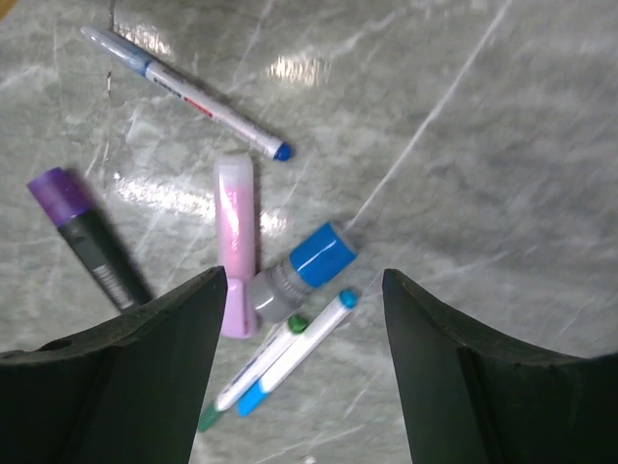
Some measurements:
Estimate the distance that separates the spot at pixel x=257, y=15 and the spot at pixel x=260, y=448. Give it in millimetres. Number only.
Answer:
296
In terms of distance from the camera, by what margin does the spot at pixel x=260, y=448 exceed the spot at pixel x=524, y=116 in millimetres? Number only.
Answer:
92
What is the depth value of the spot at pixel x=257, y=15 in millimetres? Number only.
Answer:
209
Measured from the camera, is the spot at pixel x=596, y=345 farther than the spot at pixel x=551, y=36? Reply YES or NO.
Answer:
YES.
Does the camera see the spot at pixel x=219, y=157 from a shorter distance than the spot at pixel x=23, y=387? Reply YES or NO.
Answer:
NO.
